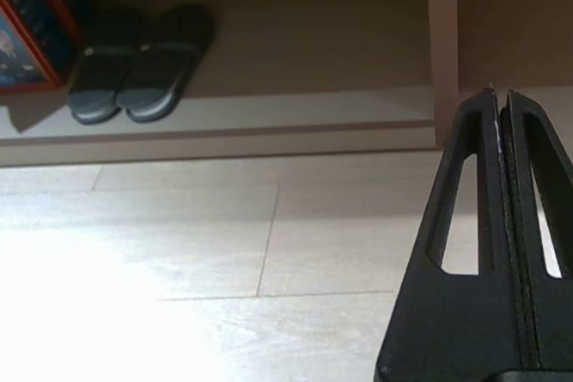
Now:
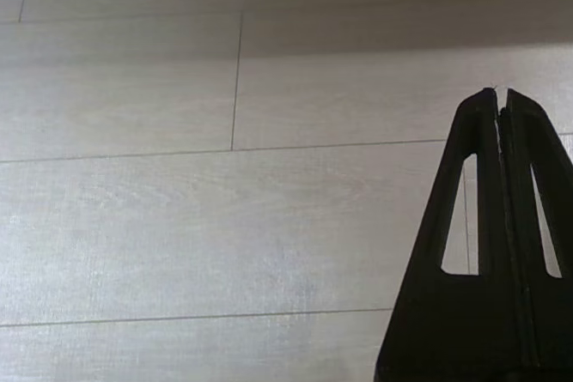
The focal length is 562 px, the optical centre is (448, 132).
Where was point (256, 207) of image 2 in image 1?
[274, 347]
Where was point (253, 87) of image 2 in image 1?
[282, 243]
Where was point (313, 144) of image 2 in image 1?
[331, 291]
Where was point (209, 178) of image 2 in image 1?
[234, 320]
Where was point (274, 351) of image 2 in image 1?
out of view
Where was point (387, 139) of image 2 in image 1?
[396, 287]
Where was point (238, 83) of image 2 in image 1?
[270, 240]
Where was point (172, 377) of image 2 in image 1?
out of view
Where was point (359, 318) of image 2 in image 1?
out of view
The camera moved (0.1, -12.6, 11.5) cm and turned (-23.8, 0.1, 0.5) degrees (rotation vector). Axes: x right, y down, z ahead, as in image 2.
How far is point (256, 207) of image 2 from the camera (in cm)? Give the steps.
Same point in image 1: (274, 347)
Lens distortion: small
Without the rotation = (274, 347) rotated by (23.8, -0.1, -0.5) degrees = (285, 105)
Disparity in y = 105 - 207 = -102 px
Pixels from centre = 105 - 132 = -27 px
Depth = (focal length * move down - pixels from centre * move ahead) / disparity = (562 * (-12.6) - (-27) * 11.5) / (-102) = (-7081.2 - (-310.5)) / (-102) = -6770.7 / (-102) = 66.4 cm
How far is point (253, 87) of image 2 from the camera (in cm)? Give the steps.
Same point in image 1: (282, 243)
Lens distortion: small
Without the rotation = (282, 243) rotated by (23.8, -0.1, -0.5) degrees = (280, 8)
Disparity in y = 8 - 87 = -79 px
Pixels from centre = 8 - 132 = -124 px
Depth = (focal length * move down - pixels from centre * move ahead) / disparity = (562 * (-12.6) - (-124) * 11.5) / (-79) = (-7081.2 - (-1426)) / (-79) = -5655.2 / (-79) = 71.6 cm
